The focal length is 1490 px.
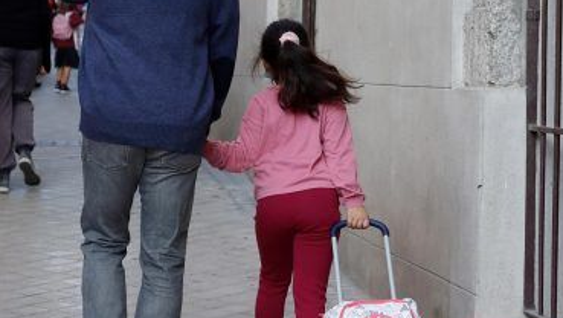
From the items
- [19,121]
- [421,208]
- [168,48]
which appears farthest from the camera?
[19,121]

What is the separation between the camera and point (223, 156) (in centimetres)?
555

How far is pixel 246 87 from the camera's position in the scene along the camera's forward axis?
12.2 metres

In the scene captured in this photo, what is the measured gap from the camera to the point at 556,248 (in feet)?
18.0

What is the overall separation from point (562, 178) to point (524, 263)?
1.25ft

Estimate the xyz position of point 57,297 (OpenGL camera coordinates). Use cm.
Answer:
(-112, -69, -741)

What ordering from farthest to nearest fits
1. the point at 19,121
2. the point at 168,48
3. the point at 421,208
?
the point at 19,121 > the point at 421,208 > the point at 168,48

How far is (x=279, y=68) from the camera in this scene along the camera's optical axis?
18.3 feet

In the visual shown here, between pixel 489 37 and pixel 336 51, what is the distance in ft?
8.19

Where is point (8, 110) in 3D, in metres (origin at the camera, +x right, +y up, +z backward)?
(-1.97, 0.35, -10.65)

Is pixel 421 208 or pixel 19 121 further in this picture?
pixel 19 121

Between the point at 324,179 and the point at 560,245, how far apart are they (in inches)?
35.0

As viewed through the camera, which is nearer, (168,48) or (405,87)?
(168,48)

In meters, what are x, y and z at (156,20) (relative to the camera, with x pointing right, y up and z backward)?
(-0.43, 0.48, -5.13)

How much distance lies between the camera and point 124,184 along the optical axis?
17.1 feet

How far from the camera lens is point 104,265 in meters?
5.30

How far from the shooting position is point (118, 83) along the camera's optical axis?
202 inches

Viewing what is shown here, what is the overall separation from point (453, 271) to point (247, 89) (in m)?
6.27

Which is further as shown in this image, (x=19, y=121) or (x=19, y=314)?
(x=19, y=121)

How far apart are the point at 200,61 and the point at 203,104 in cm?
15

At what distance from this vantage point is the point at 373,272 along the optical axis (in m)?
7.34

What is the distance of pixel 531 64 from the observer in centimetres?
569

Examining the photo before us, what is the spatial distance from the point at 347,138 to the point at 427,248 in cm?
96
